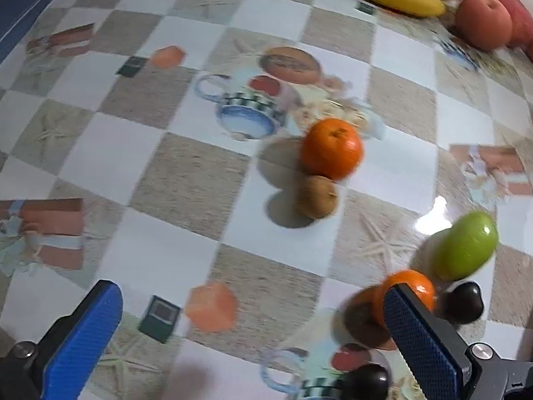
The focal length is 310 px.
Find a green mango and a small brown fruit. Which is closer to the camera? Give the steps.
Green mango: pixel (469, 242), depth ≈ 15.5 cm
Small brown fruit: pixel (316, 201), depth ≈ 17.7 cm
Comparison: 15.5 < 17.7
Closer to the camera: green mango
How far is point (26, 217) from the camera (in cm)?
19.1
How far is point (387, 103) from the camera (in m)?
0.231
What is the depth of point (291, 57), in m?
0.247
